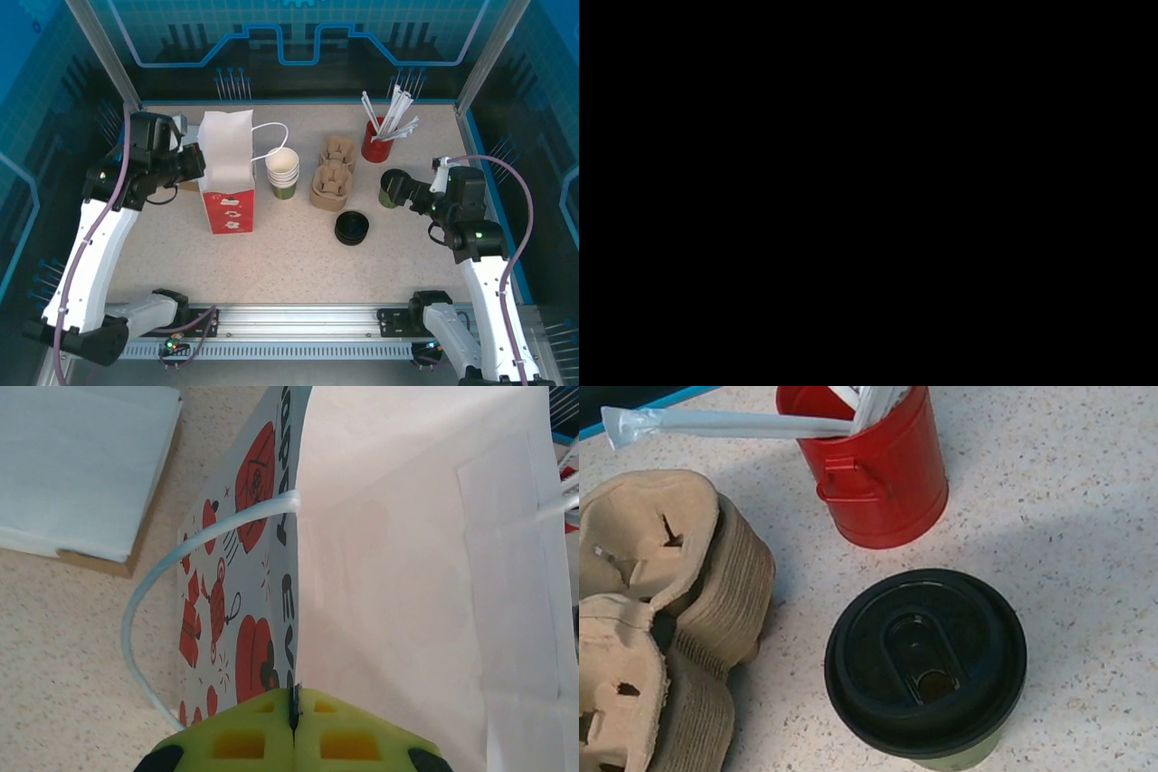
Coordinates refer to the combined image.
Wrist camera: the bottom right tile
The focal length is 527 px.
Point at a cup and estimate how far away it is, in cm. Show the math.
Pixel: (926, 666)
Endpoints: (839, 619), (1014, 707)
Apparent span = √((1014 - 839)² + (707 - 619)²) = 196 px
Actual span ≈ 8.4 cm
Distance from the camera = focal length · actual span / apparent span = 527 · 8.4 / 196 = 22.6 cm
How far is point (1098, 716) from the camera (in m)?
0.298
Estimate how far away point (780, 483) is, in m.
0.463
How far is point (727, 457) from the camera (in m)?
0.503
